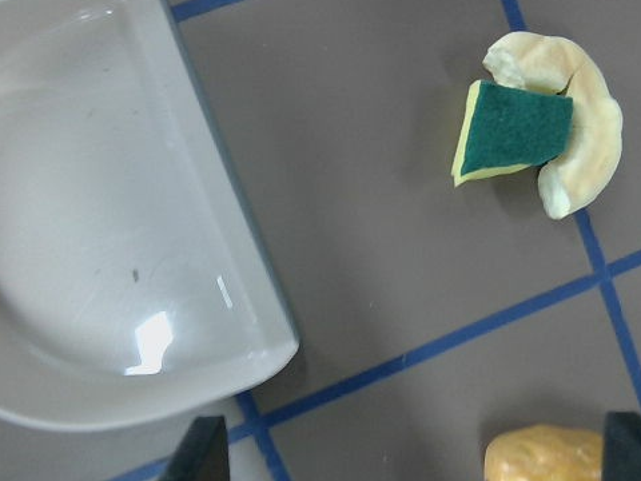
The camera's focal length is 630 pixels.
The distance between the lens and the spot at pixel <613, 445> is 13.2 cm.
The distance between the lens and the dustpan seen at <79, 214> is 36.3 cm.
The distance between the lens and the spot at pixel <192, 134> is 36.1 cm.
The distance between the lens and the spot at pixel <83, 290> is 36.7 cm.
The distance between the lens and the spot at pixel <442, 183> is 37.7 cm.
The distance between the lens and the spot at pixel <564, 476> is 34.2 cm.
